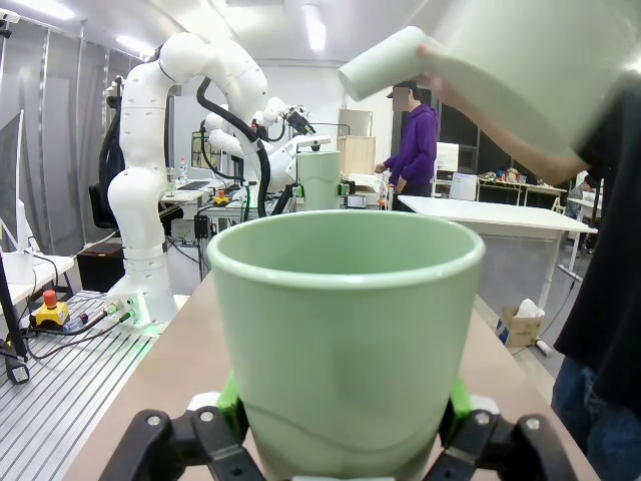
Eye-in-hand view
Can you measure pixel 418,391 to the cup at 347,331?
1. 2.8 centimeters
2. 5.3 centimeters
1.
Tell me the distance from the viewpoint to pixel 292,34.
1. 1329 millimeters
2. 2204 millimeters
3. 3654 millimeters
3.
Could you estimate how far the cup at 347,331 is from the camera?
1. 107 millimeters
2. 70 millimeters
2.
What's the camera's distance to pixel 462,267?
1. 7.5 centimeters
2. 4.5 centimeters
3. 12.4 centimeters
1.
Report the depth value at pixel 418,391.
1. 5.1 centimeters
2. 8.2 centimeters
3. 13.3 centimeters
2.
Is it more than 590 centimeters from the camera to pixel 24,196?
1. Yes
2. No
2.
